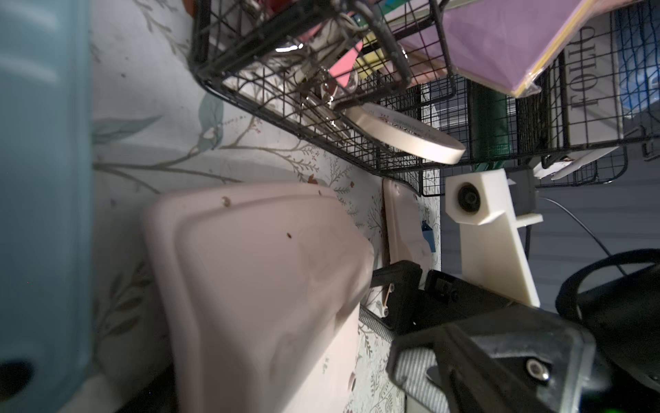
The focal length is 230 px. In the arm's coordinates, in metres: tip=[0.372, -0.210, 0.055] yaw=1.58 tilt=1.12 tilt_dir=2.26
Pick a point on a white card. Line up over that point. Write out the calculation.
White card: at (600, 107)
Where the gripper would land: (262, 320)
Gap right in the picture ≈ 0.176 m
Gap up in the picture ≈ 0.135 m
Picture right, in the arm's axes = (cos(yaw), sin(yaw)) = (cos(1.58), sin(1.58)) = (-0.009, 1.000)
Picture up, in the arm's axes = (-sin(yaw), cos(yaw)) = (-1.000, -0.009)
Move = gap right * picture right + gap up * picture up = 0.176 * (-0.009, 1.000) + 0.135 * (-1.000, -0.009) = (-0.137, 0.175) m
Target = tip + move = (0.372, -0.210) + (-0.137, 0.175) = (0.235, -0.035) m
Length of the move = sqrt((-0.137)^2 + 0.175^2) = 0.222 m
Already lined up (within 0.02 m)? 0.222 >= 0.02, so no
